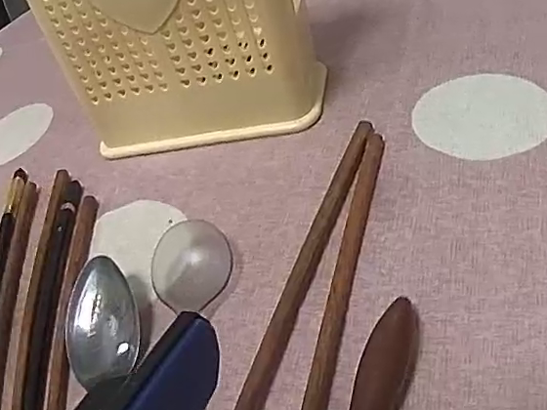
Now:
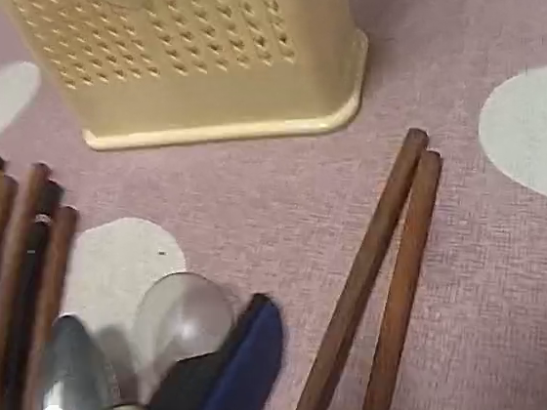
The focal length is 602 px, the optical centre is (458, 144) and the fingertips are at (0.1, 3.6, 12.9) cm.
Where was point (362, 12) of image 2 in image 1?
[322, 49]
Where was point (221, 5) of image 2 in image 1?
[219, 30]
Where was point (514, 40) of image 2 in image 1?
[440, 61]
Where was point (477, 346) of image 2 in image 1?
[412, 255]
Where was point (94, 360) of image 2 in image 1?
[119, 292]
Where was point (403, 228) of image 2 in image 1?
[355, 184]
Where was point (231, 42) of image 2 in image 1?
[225, 59]
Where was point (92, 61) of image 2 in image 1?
[114, 80]
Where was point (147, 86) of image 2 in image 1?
[156, 99]
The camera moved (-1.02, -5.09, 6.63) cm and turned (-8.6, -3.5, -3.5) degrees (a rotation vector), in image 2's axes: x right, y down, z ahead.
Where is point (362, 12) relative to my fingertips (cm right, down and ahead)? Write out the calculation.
Match in image 1: (322, 49)
Lens distortion: small
Without the rotation = (322, 49) rotated by (8.6, 3.5, 3.5) degrees = (365, -52)
Disparity in y = -52 − 12 = -64 px
Pixels from centre = -52 − 144 = -196 px
Depth = (focal length × move down − pixels from centre × move ahead) ÷ disparity = (602 × (-5.09) − (-196) × 6.63) ÷ (-64) = (-3064.18 − (-1299.48)) ÷ (-64) = -1764.7 ÷ (-64) = 27.6 cm
Right of the camera ≈ -4.5 cm
Down from the camera ≈ -6.2 cm
From the fingertips = (right, down, depth) − fingertips = (-4.5, -6.2, 27.6) − (0.1, 3.6, 12.9) = (-4.6, -9.8, 14.7) cm
Between the fingers? no
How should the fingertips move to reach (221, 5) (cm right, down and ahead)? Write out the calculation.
Match in image 1: (219, 30)
Lens distortion: large, but it has little effect on this depth
Without the rotation = (219, 30) rotated by (8.6, 3.5, 3.5) degrees = (262, -77)
Disparity in y = -77 − 5 = -82 px
Pixels from centre = -77 − 144 = -221 px
Depth = (focal length × move down − pixels from centre × move ahead) ÷ disparity = (602 × (-5.09) − (-221) × 6.63) ÷ (-82) = (-3064.18 − (-1465.23)) ÷ (-82) = -1598.95 ÷ (-82) = 19.5 cm
Right of the camera ≈ -8.2 cm
Down from the camera ≈ -4.8 cm
From the fingertips = (right, down, depth) − fingertips = (-8.2, -4.8, 19.5) − (0.1, 3.6, 12.9) = (-8.3, -8.4, 6.6) cm
Between the fingers? no
